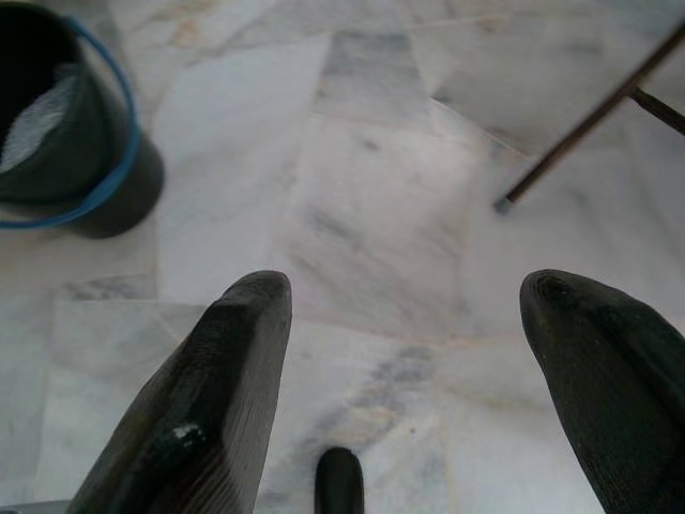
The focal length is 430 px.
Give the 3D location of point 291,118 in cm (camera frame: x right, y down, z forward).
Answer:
(-8.9, -25.9, 85.0)

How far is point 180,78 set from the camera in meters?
0.895

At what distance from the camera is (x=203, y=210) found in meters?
0.814

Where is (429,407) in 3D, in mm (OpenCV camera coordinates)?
(140, 237, 666)

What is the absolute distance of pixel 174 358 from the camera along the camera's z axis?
63mm

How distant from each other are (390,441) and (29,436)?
58.5 centimetres

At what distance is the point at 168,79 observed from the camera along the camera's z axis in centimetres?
89.8

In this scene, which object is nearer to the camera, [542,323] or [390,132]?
[542,323]

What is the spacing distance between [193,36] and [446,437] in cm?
89.9

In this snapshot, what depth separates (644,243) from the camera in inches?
31.48

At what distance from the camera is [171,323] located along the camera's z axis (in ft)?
2.453

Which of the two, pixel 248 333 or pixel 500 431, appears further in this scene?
pixel 500 431

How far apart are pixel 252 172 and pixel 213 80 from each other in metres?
0.225

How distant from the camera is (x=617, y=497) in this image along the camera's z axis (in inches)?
2.69

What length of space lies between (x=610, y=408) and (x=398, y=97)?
0.844 metres

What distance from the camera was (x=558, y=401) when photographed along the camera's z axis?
0.087 m

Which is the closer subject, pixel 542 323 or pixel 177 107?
pixel 542 323

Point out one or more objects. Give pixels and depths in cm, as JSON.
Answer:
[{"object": "bin", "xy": [64, 129], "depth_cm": 55.4}]
